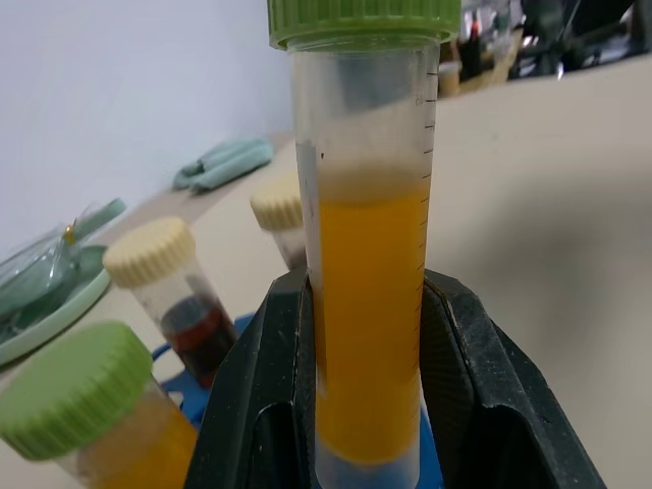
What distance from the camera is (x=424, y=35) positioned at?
6.3cm

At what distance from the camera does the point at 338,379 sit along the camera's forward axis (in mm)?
87

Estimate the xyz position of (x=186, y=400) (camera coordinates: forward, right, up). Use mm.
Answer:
(185, -65, -72)

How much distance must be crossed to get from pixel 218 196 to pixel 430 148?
0.565m

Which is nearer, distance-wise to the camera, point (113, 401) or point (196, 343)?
point (113, 401)

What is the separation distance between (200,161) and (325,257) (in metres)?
0.666

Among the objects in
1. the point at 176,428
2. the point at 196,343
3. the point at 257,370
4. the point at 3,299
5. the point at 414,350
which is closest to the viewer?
the point at 257,370

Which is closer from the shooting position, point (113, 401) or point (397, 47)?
point (397, 47)

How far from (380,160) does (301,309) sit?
3.1 cm

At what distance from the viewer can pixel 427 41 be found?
65 millimetres

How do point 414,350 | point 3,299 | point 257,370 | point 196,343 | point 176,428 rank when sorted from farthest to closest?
point 3,299 → point 196,343 → point 176,428 → point 414,350 → point 257,370

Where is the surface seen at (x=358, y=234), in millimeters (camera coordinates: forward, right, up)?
(74, 6, 2)

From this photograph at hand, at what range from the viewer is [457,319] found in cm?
7.1

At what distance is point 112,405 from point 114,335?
0.018m

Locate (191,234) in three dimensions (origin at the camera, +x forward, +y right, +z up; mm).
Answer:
(174, -59, 5)

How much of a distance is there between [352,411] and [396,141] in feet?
0.193

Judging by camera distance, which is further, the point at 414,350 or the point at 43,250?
the point at 43,250

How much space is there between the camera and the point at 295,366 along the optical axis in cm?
6.3

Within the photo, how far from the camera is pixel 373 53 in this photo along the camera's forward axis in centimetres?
6.3

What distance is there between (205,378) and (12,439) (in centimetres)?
9.7

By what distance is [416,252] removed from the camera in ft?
0.254

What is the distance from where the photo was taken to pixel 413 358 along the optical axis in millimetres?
86

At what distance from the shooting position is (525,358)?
0.064 metres
